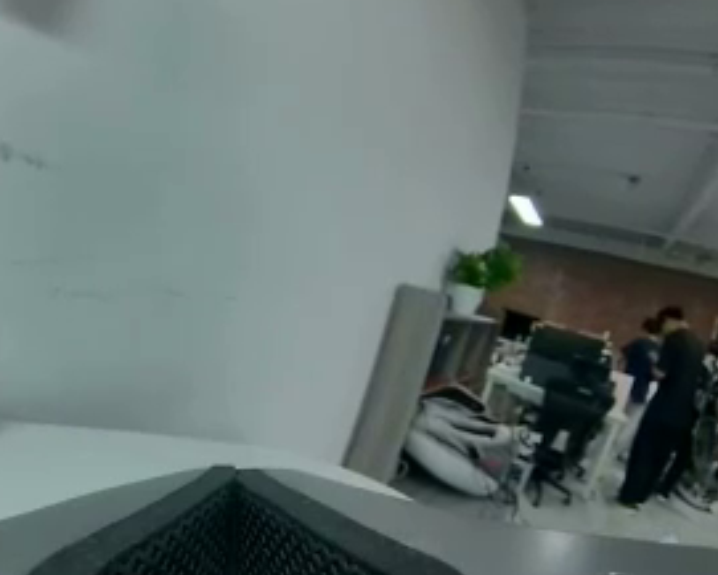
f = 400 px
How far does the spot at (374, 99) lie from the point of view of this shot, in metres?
0.857m
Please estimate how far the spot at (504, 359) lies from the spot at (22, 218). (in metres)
4.037m
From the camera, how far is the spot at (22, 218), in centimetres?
33.1cm
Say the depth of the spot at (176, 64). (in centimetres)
44.9cm
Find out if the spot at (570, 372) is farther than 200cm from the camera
yep
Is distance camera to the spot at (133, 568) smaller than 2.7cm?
nope
